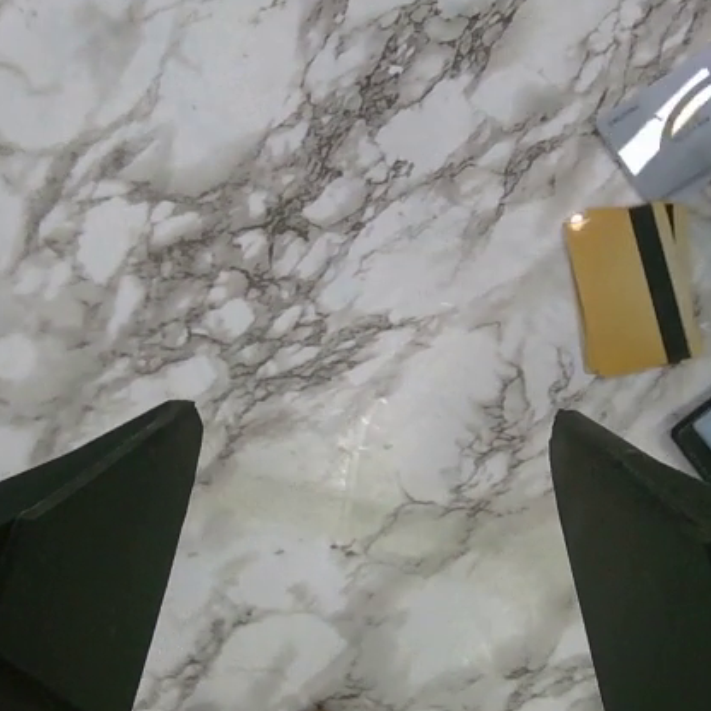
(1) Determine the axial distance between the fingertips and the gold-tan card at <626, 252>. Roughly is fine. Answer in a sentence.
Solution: The approach-axis offset between the TCP and the gold-tan card at <626, 252> is 19 centimeters.
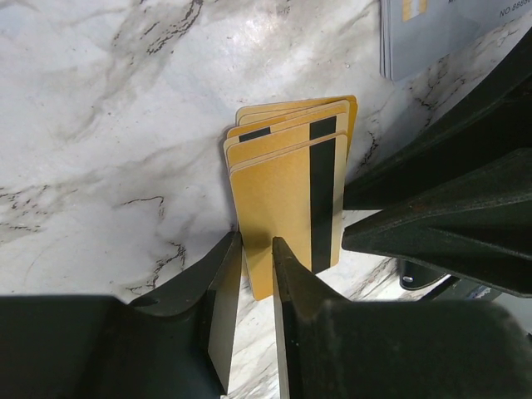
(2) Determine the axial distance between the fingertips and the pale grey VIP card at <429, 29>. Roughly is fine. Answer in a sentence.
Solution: The approach-axis offset between the TCP and the pale grey VIP card at <429, 29> is 5 centimeters.
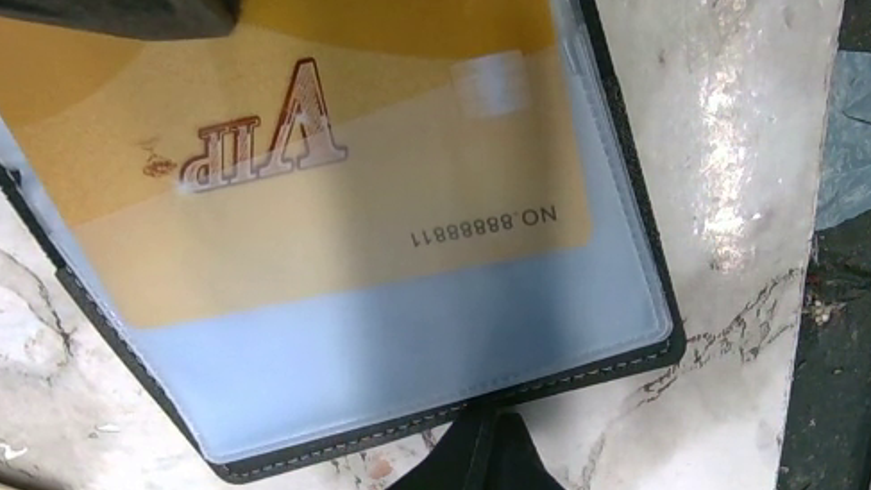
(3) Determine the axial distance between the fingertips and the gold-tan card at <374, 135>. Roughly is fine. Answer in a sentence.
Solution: The approach-axis offset between the TCP and the gold-tan card at <374, 135> is 1 centimeter.
